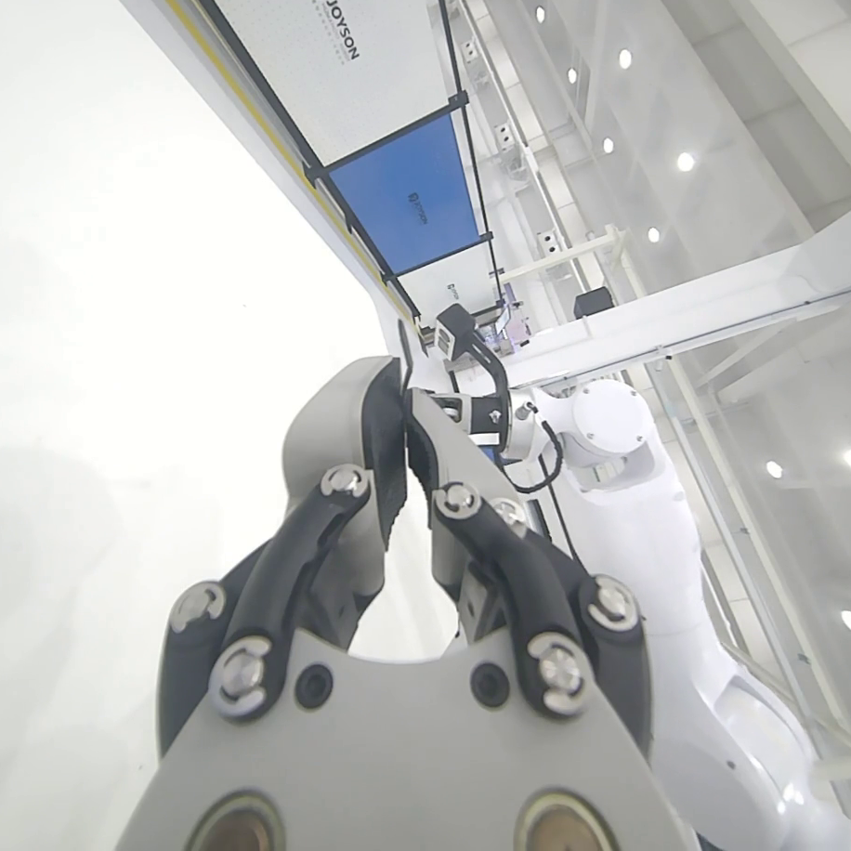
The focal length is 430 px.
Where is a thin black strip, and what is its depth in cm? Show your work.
Pixel: (458, 99)
Endpoints: (328, 172), (466, 96)
Span in pixels = √((466 - 328)² + (172 - 96)²) = 158 px
True span ≈ 78.7 cm
Depth = focal length × true span / span in pixels = 430 × 78.7 / 158 = 214.2 cm
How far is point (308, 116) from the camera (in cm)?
201.1
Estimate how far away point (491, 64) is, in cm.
509.2
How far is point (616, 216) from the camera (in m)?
4.819
